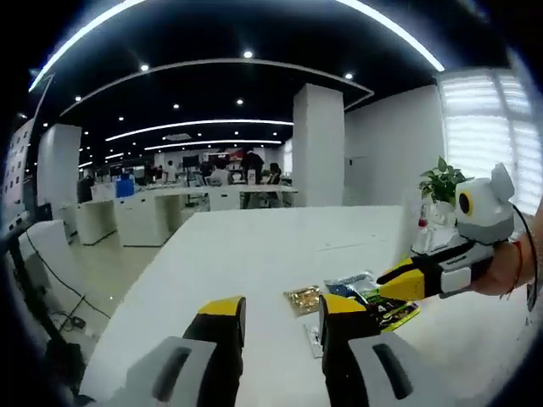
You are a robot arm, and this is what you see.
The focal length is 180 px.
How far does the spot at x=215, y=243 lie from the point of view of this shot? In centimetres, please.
50.0 centimetres
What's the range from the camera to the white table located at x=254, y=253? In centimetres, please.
44.7 centimetres
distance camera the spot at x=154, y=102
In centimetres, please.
257.0 centimetres
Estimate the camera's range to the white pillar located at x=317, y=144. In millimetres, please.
2623 millimetres
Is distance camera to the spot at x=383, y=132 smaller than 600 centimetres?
Yep
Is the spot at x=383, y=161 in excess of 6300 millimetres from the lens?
Nope
